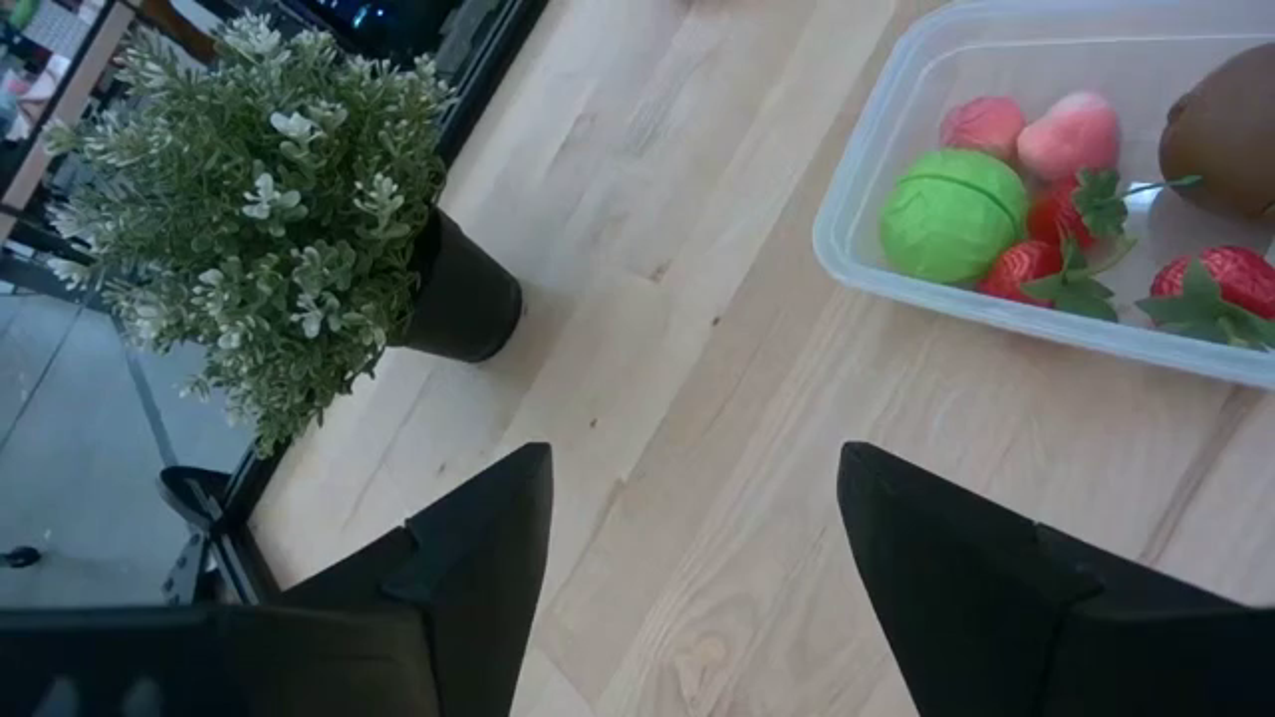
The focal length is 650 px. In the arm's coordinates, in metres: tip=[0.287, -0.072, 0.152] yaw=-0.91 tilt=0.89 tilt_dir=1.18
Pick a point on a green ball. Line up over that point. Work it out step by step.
Green ball: pixel (953, 216)
Going straight down, the gripper lands at: (906, 560)
Gap right in the picture ≈ 0.042 m
Gap up in the picture ≈ 0.113 m
Picture right, in the arm's axes = (cos(yaw), sin(yaw)) = (cos(-0.91), sin(-0.91)) = (0.614, -0.790)
Picture up, in the arm's axes = (-sin(yaw), cos(yaw)) = (0.790, 0.614)
Move = gap right × picture right + gap up × picture up = 0.042 × (0.614, -0.790) + 0.113 × (0.790, 0.614) = (0.115, 0.036) m
Goal = tip + move = (0.287, -0.072) + (0.115, 0.036) = (0.402, -0.036) m
Distance to move = √(0.115² + 0.036²) = 0.121 m
Lined up before moving (within 0.02 m)? 0.121 ≥ 0.02, so no
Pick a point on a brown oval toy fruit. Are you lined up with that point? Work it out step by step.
Brown oval toy fruit: pixel (1220, 132)
Going straight down, the gripper lands at: (906, 560)
Gap right in the picture ≈ 0.116 m
Gap up in the picture ≈ 0.111 m
Picture right, in the arm's axes = (cos(yaw), sin(yaw)) = (cos(-0.91), sin(-0.91)) = (0.614, -0.790)
Picture up, in the arm's axes = (-sin(yaw), cos(yaw)) = (0.790, 0.614)
Move = gap right × picture right + gap up × picture up = 0.116 × (0.614, -0.790) + 0.111 × (0.790, 0.614) = (0.159, -0.023) m
Goal = tip + move = (0.287, -0.072) + (0.159, -0.023) = (0.446, -0.095) m
Distance to move = √(0.159² + (-0.023)²) = 0.161 m
Lined up (within 0.02 m)? 0.161 ≥ 0.02, so no
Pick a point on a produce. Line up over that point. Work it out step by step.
Produce: pixel (1068, 142)
Going straight down, the gripper lands at: (906, 560)
Gap right in the picture ≈ 0.083 m
Gap up in the picture ≈ 0.137 m
Picture right, in the arm's axes = (cos(yaw), sin(yaw)) = (cos(-0.91), sin(-0.91)) = (0.614, -0.790)
Picture up, in the arm's axes = (-sin(yaw), cos(yaw)) = (0.790, 0.614)
Move = gap right × picture right + gap up × picture up = 0.083 × (0.614, -0.790) + 0.137 × (0.790, 0.614) = (0.159, 0.019) m
Goal = tip + move = (0.287, -0.072) + (0.159, 0.019) = (0.446, -0.053) m
Distance to move = √(0.159² + 0.019²) = 0.160 m
Lined up before moving (within 0.02 m)? 0.160 ≥ 0.02, so no
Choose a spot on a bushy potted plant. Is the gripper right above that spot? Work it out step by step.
Bushy potted plant: pixel (263, 232)
Going straight down, the gripper lands at: (906, 560)
Gap right in the picture ≈ -0.201 m
Gap up in the picture ≈ 0.128 m
Picture right, in the arm's axes = (cos(yaw), sin(yaw)) = (cos(-0.91), sin(-0.91)) = (0.614, -0.790)
Picture up, in the arm's axes = (-sin(yaw), cos(yaw)) = (0.790, 0.614)
Move = gap right × picture right + gap up × picture up = -0.201 × (0.614, -0.790) + 0.128 × (0.790, 0.614) = (-0.022, 0.237) m
Goal = tip + move = (0.287, -0.072) + (-0.022, 0.237) = (0.265, 0.165) m
Distance to move = √((-0.022)² + 0.237²) = 0.238 m
Lined up (within 0.02 m)? 0.238 ≥ 0.02, so no
